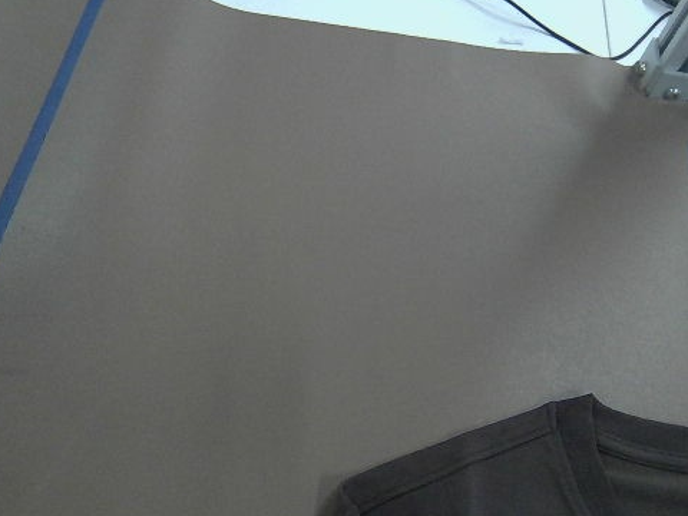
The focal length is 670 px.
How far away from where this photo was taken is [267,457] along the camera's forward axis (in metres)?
0.307

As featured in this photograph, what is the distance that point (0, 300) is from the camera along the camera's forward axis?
33.6 cm

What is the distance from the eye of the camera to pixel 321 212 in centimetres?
38.1

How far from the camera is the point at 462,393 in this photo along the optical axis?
332 mm

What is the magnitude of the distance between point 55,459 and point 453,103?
1.011ft

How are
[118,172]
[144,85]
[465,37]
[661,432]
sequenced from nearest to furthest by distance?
[661,432] → [118,172] → [144,85] → [465,37]

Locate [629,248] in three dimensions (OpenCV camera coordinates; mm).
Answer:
(166, -5, 387)

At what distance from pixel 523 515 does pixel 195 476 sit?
0.500ft

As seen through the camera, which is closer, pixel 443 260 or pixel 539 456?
pixel 539 456

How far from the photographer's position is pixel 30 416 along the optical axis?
1.008 feet

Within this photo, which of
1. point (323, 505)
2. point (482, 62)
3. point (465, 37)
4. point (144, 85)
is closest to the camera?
point (323, 505)

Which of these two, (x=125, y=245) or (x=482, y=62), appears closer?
(x=125, y=245)

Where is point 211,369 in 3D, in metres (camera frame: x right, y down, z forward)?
(-0.065, 0.055, 0.327)

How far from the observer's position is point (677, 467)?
321 millimetres

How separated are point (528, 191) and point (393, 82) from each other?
0.373 feet

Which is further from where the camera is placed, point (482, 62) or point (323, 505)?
point (482, 62)

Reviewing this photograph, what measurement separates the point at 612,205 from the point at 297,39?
22.9cm

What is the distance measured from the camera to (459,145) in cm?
41.6

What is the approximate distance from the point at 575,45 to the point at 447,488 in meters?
0.475

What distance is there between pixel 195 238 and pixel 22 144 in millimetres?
119

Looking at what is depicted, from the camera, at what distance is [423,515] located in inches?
11.78

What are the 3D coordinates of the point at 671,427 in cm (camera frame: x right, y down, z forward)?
(16.6, 8.6, 33.2)

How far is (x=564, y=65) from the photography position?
45.9 cm
